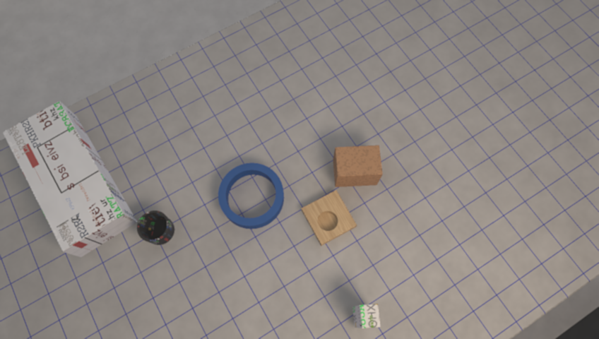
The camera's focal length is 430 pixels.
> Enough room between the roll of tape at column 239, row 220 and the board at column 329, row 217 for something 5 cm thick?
no
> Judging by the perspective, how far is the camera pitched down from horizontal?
around 71°
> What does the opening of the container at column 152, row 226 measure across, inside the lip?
around 4 cm
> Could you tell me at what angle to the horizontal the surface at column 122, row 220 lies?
around 90°
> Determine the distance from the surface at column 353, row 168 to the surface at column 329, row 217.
around 9 cm
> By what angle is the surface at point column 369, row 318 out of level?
around 0°
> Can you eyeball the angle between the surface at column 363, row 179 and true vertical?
around 0°
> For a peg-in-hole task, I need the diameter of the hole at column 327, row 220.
around 3 cm
